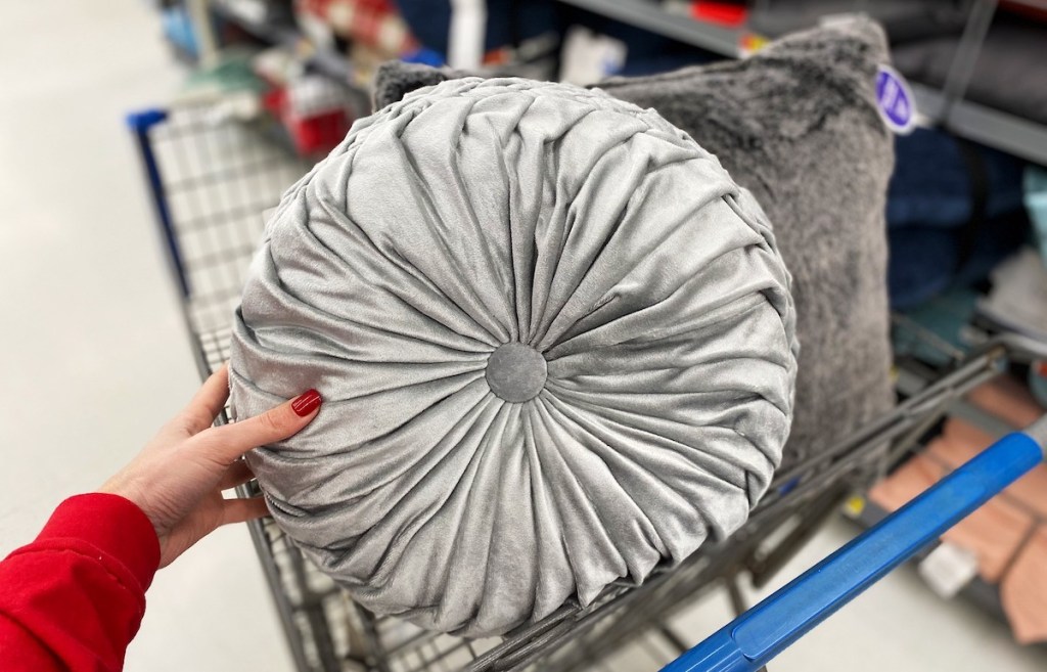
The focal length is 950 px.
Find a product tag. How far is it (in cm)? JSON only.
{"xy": [896, 100], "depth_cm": 96.8}
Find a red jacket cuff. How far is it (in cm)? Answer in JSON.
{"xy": [109, 531], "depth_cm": 63.7}
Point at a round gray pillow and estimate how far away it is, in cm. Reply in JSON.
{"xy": [516, 351], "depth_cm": 62.8}
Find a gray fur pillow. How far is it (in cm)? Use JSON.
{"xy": [802, 193], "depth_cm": 86.0}
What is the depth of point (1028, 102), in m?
1.237
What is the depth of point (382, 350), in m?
0.607
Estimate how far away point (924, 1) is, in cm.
139.8
